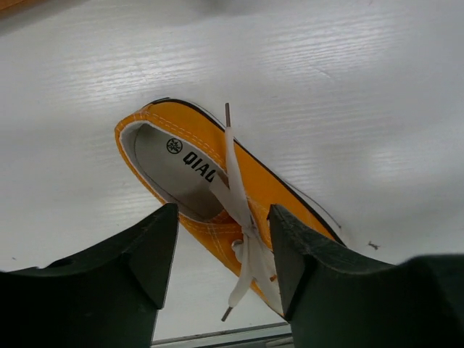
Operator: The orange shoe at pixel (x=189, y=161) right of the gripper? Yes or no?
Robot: no
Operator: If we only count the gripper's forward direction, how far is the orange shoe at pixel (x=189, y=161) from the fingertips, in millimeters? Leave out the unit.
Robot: 57
